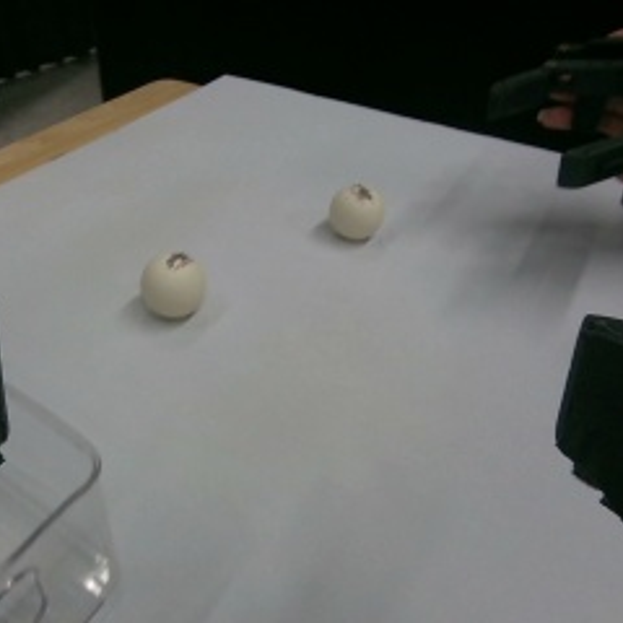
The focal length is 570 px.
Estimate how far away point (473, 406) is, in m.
0.307
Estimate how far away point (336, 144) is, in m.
0.555
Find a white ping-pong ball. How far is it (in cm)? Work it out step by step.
Pixel: (172, 279)
Edges: (172, 253), (172, 317)
Size in pixels = 317 - 253 = 64 px
Actual size ≈ 3.9 cm
Depth = focal length · actual size / size in pixels = 570 · 3.9 / 64 = 34.7 cm
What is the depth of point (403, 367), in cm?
32.9
